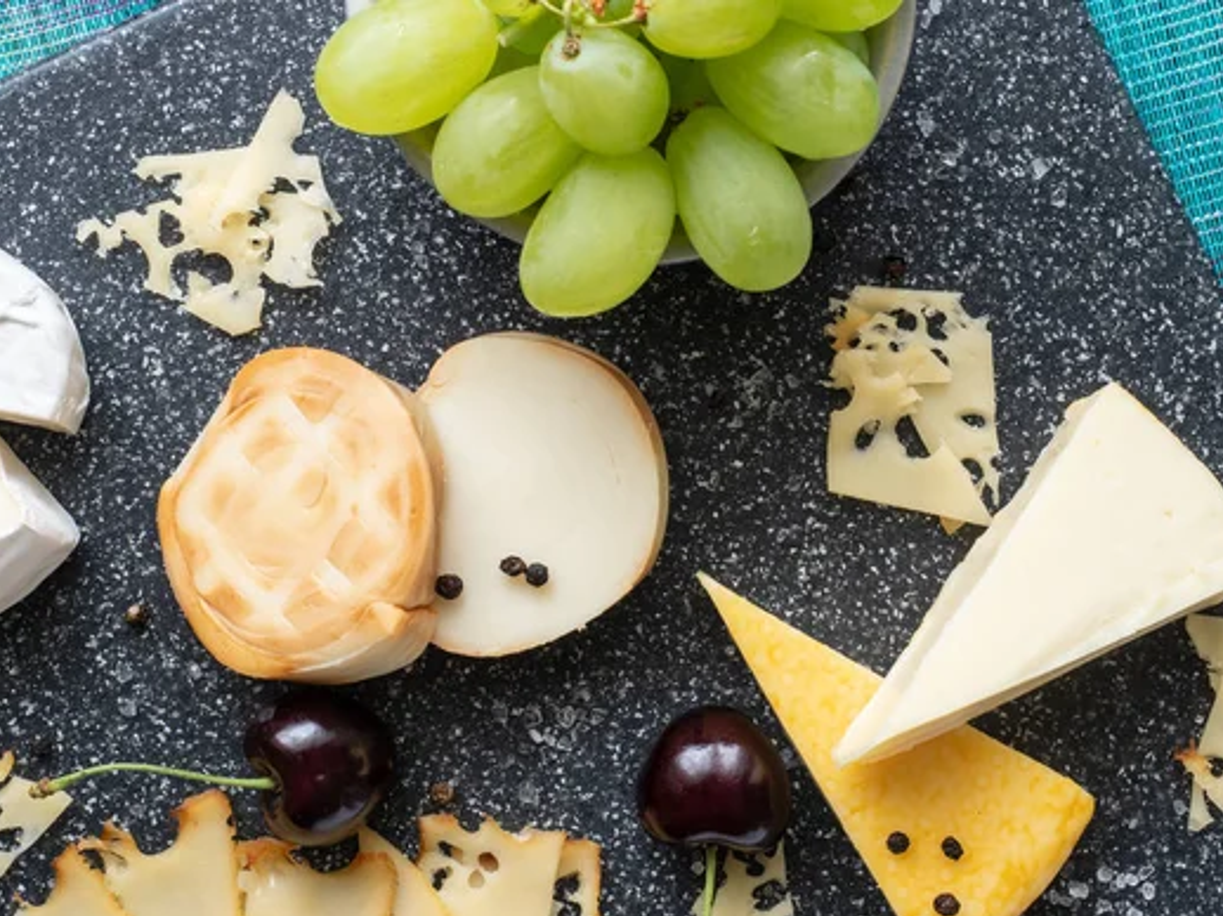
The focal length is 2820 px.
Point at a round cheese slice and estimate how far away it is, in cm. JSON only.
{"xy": [305, 522], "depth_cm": 47.0}
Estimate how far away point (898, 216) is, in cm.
48.6
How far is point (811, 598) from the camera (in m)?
0.483
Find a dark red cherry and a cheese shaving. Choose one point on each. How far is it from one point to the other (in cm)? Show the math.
Dark red cherry: pixel (319, 766), depth ≈ 46.8 cm
Cheese shaving: pixel (230, 220), depth ≈ 48.8 cm
Difference in the image plane ≈ 9.4 cm
Depth difference = 48.8 - 46.8 = 2.0 cm
Total distance = √(difference in the image plane² + depth difference²) = √(9.4² + 2.0²) = 9.6 cm
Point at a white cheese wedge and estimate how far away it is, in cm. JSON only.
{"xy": [1068, 574], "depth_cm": 46.1}
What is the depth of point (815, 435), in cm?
48.4
